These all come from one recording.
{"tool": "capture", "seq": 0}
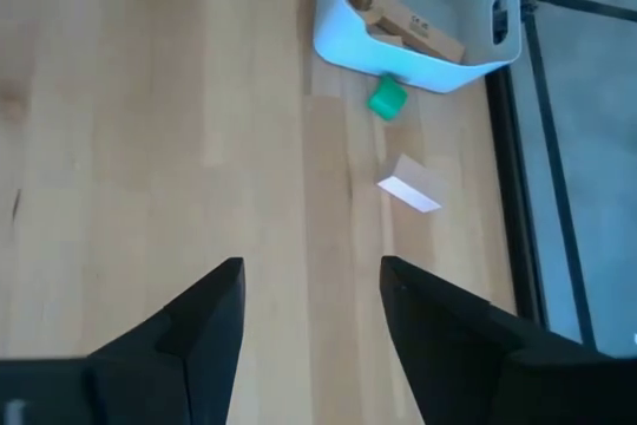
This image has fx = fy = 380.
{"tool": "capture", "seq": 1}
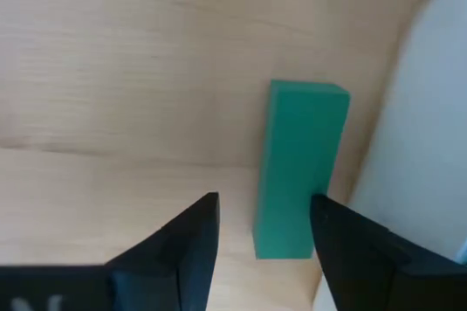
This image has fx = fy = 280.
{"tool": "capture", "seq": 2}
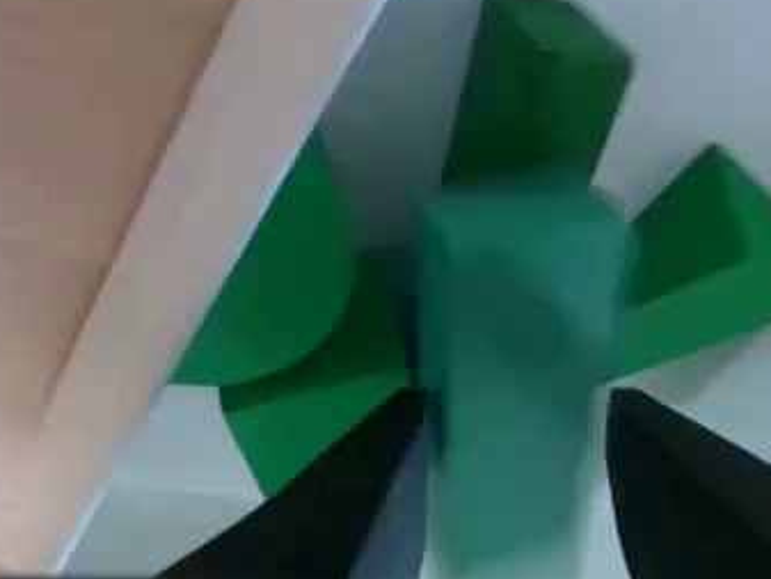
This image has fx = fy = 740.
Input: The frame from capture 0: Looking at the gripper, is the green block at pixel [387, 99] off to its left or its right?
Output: right
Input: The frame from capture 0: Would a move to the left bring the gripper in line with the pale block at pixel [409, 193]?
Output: Nope.
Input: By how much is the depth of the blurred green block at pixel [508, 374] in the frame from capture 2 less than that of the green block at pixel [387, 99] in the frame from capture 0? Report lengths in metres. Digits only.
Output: 0.296
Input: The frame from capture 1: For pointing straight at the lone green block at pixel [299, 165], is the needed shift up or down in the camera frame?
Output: up
